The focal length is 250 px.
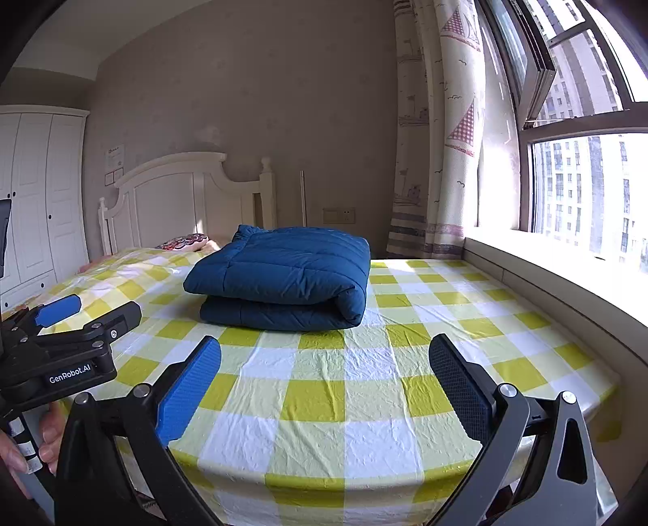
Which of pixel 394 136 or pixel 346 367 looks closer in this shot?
pixel 346 367

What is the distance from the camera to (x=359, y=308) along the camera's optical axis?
296 mm

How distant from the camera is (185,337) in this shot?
1.051ft

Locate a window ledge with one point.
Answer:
(567, 275)

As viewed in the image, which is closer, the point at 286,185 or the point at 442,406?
the point at 442,406

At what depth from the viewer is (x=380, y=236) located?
53.32 inches

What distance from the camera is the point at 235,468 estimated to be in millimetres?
128

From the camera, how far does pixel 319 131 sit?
1.217 m

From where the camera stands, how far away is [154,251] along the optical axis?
0.664m

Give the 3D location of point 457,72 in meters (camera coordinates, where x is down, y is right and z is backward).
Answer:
(-0.538, 0.361, -0.452)

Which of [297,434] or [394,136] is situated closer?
[297,434]

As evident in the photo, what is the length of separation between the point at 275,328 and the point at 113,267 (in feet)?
1.796

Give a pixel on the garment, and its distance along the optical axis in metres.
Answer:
(284, 279), 0.307 metres

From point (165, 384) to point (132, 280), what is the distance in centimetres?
58.8

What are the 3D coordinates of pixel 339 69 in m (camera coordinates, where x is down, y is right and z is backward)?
(-1.140, 0.077, -1.095)

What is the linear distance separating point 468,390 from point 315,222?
132.6cm

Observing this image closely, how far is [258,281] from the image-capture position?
30.8 centimetres

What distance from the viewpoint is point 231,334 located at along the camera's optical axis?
1.044 ft

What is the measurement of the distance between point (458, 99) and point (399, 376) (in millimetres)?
679
